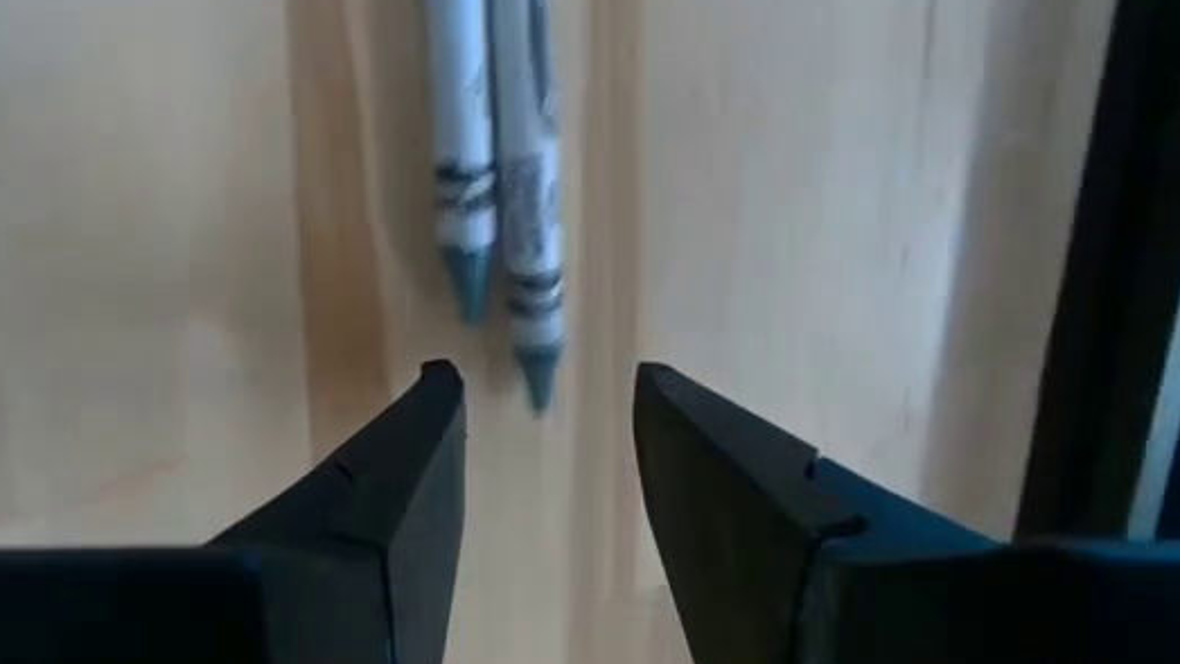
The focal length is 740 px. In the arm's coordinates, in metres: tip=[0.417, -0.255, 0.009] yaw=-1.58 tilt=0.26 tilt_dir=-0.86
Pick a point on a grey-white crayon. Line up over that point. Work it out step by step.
Grey-white crayon: pixel (535, 238)
Spot straight below the gripper: (547, 376)
Gap right in the image ≈ -0.003 m
Gap up in the image ≈ 0.023 m
Image right, in the arm's axes = (cos(yaw), sin(yaw)) = (cos(-1.58), sin(-1.58)) = (-0.009, -1.000)
Image up, in the arm's axes = (-sin(yaw), cos(yaw)) = (1.000, -0.009)
Move = gap right × image right + gap up × image up = -0.003 × (-0.009, -1.000) + 0.023 × (1.000, -0.009) = (0.023, 0.003) m
New position = tip + move = (0.417, -0.255) + (0.023, 0.003) = (0.440, -0.252) m
Length of the move = √(0.023² + 0.003²) = 0.023 m
Lined up already (within 0.02 m)? 0.023 ≥ 0.02, so no
